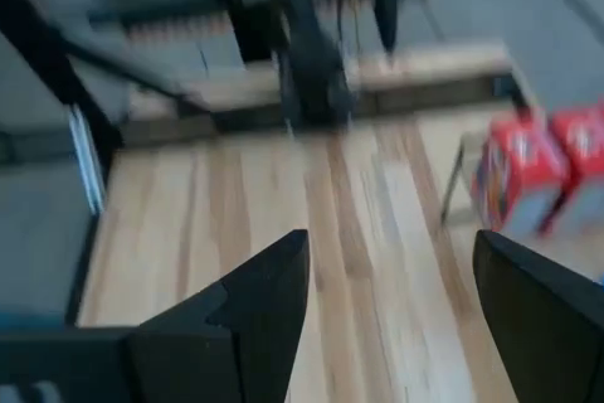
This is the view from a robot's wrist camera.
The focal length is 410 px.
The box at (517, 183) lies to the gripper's right.
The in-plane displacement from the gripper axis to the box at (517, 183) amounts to 13.0 centimetres right and 7.2 centimetres down.
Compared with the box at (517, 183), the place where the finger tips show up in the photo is lower.
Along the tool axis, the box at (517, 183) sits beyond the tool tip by 23.2 centimetres.
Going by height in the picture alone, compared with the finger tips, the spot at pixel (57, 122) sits higher.
